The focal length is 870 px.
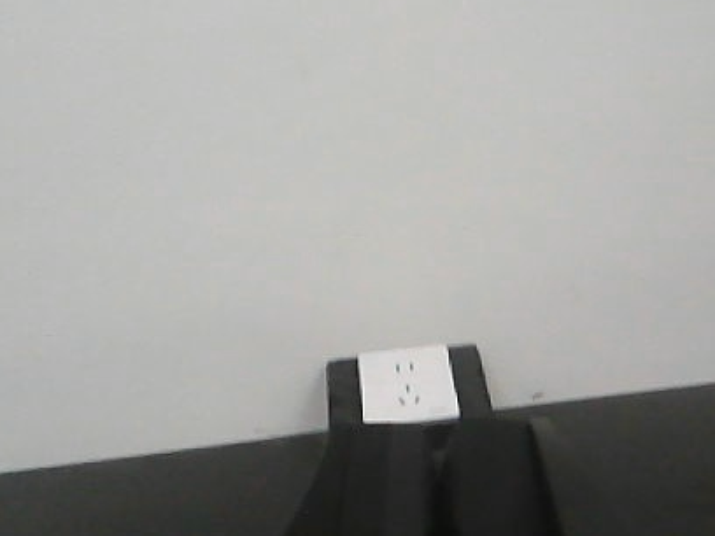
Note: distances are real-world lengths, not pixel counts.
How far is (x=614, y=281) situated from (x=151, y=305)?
0.442m

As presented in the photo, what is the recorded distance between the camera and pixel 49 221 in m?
0.813

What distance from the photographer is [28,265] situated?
82.0 centimetres

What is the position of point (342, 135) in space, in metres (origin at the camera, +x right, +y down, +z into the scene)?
(-0.014, -0.122, 0.802)

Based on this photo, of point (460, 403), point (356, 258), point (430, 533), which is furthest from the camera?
point (356, 258)

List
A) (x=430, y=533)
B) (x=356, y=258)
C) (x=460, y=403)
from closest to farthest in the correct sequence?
(x=430, y=533)
(x=460, y=403)
(x=356, y=258)

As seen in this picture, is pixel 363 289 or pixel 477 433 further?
pixel 363 289

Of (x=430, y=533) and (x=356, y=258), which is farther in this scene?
(x=356, y=258)

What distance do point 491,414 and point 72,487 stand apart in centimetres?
35.1

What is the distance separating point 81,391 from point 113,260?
129 millimetres

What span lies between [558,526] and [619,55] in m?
0.769

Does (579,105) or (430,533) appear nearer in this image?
(430,533)

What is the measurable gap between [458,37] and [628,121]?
18.0cm

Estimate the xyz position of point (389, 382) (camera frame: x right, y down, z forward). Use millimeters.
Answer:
(29, 102, 765)

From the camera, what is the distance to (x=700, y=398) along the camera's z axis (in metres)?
0.718

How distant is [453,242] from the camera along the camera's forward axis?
82.1 centimetres

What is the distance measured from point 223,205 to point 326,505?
28.59 inches

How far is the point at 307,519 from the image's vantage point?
0.099m

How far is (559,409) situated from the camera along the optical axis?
748 mm

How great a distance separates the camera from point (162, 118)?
79.7cm

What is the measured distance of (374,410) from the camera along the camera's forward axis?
2.492 ft

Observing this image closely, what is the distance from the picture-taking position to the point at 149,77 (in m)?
0.791

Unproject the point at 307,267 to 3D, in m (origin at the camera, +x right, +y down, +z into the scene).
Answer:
(-0.047, -0.001, 0.824)
